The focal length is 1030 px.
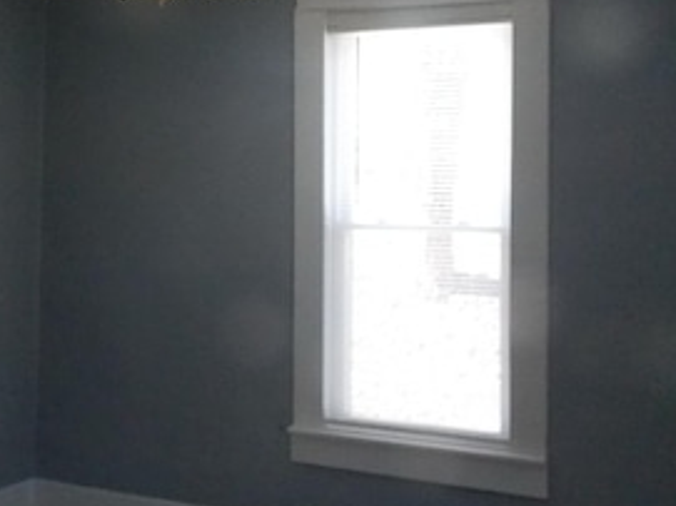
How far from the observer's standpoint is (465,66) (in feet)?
13.3

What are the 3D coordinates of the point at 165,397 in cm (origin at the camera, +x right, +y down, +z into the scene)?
(-77, 64, 459)

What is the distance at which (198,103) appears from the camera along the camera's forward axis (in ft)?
14.7

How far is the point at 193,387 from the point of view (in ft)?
14.9

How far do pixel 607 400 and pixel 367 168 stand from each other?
4.14 ft

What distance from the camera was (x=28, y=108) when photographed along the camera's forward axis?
15.4 feet

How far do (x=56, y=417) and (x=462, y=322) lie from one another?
2003mm

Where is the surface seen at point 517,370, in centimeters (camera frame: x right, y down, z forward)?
(66, 43, 398)

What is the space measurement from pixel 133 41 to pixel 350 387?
71.6 inches

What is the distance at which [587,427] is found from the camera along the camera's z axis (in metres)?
3.92

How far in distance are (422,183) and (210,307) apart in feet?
3.56

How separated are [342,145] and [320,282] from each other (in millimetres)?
573

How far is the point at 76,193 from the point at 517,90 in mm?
2086

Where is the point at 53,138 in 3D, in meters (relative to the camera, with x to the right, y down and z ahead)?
(-1.35, -0.54, 4.77)

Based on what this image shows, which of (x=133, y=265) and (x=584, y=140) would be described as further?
(x=133, y=265)

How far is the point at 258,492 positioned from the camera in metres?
4.44

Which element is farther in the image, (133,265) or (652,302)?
(133,265)

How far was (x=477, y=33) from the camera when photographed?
4027 mm

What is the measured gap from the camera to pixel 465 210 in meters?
4.08

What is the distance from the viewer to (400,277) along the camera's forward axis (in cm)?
420
